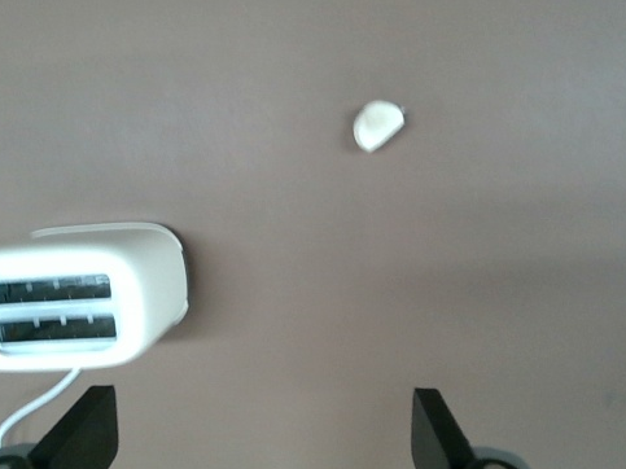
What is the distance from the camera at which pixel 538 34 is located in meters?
0.594

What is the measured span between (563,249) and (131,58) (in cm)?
58.6

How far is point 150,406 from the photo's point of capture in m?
0.681

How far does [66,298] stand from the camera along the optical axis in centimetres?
52.9

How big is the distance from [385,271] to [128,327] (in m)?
0.314

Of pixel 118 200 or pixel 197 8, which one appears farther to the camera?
pixel 118 200

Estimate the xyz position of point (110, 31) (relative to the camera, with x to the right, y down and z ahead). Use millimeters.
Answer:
(-252, -252, 610)

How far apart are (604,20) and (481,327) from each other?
393 millimetres

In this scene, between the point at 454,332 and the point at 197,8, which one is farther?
the point at 454,332

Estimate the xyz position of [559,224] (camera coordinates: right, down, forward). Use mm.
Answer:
(302, -12, 626)

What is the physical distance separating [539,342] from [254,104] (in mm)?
469

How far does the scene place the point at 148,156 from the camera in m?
0.631

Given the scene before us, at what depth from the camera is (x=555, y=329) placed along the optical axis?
645mm

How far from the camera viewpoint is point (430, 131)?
0.615 meters

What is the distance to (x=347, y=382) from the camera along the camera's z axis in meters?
0.665

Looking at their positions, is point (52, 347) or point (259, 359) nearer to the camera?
point (52, 347)

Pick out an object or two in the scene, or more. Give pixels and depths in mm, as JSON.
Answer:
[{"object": "bun", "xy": [376, 126], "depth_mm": 590}]

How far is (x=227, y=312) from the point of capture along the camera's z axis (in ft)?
2.158
